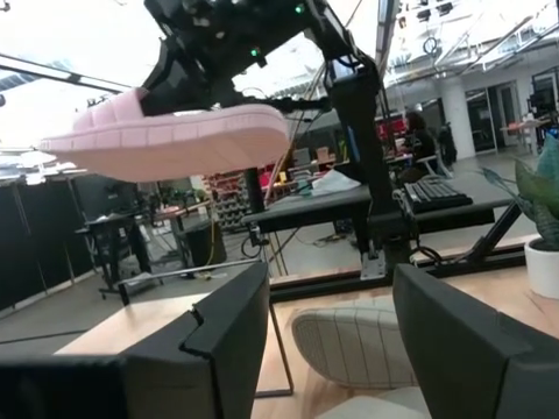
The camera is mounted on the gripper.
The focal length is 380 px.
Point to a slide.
(x=172, y=133)
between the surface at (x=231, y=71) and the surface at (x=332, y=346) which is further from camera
The surface at (x=332, y=346), I'd say.
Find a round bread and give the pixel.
I don't see the round bread anywhere in the frame.
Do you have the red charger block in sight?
no
